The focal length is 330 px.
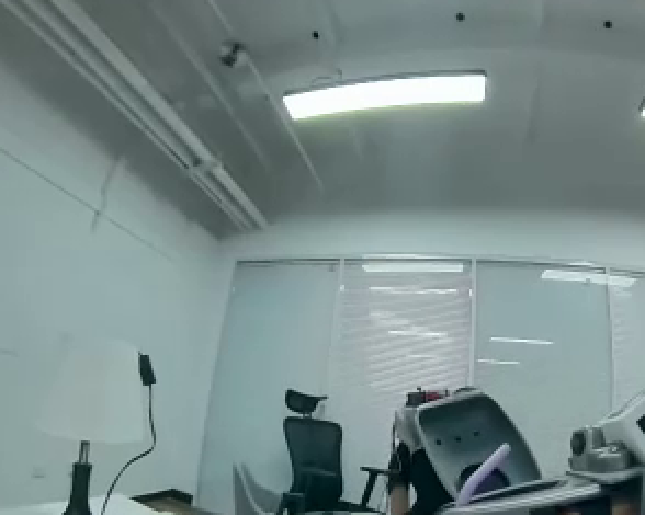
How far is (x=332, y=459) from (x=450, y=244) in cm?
196.6

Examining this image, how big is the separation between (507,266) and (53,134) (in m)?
3.402

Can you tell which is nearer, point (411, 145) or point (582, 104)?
point (582, 104)

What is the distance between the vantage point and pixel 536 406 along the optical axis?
194.1 cm

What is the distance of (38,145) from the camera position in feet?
5.844

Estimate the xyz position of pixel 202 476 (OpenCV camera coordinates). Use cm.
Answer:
(-110.0, 190.7, 241.2)

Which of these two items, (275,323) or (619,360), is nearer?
(619,360)

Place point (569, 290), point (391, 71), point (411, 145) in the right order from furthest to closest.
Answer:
point (411, 145), point (391, 71), point (569, 290)

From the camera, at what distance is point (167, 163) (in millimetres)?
2956

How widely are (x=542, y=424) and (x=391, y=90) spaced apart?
2.387 meters

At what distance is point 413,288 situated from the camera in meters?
2.672

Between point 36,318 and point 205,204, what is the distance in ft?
6.687

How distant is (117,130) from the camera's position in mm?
2424

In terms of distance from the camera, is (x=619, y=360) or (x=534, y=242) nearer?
(x=619, y=360)

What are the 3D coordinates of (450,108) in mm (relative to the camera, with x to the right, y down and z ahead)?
(1083, -1329, 2822)

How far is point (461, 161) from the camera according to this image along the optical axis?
10.189 feet

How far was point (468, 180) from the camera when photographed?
9.804ft

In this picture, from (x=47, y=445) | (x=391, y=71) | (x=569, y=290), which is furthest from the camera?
(x=391, y=71)

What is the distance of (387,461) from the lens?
2069mm

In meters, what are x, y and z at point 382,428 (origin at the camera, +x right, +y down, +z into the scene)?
(0.461, 1.250, 2.203)

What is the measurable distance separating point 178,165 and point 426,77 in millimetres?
1873

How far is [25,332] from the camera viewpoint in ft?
5.069

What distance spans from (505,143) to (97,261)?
3542mm
